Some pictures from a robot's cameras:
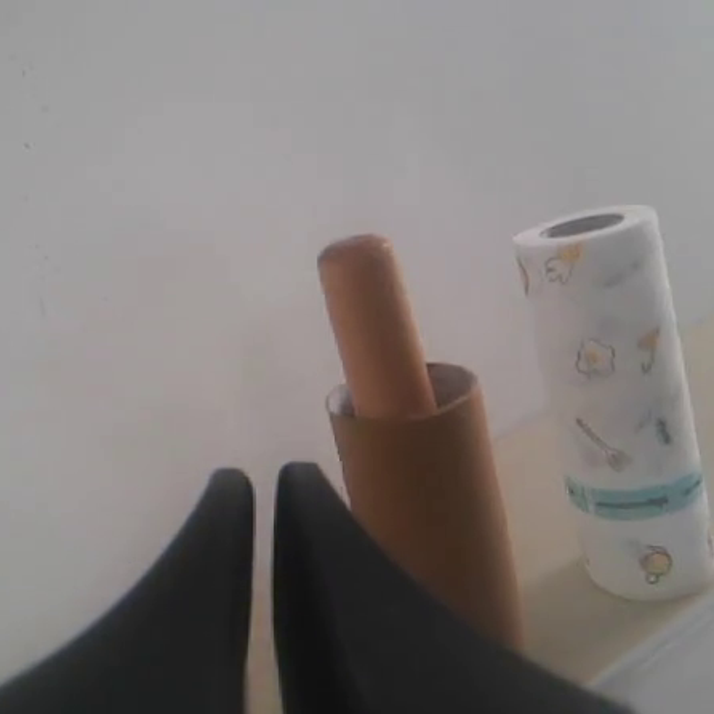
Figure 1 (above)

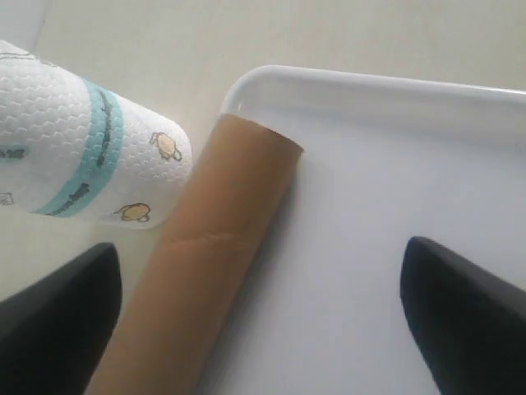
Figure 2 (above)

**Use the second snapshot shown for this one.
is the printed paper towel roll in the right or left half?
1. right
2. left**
2. left

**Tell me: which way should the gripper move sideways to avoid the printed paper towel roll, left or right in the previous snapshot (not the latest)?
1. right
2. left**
2. left

